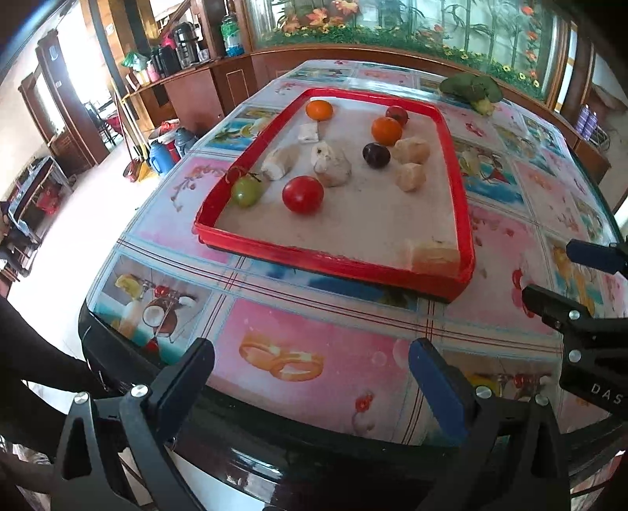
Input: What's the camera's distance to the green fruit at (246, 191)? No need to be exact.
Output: ~19 cm.
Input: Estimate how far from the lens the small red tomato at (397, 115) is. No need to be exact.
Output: ~24 cm.
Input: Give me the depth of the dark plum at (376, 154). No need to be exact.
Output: ~21 cm.
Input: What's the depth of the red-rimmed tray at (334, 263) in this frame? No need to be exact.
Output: ~14 cm.
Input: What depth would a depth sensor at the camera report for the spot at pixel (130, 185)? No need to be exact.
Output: ~158 cm.
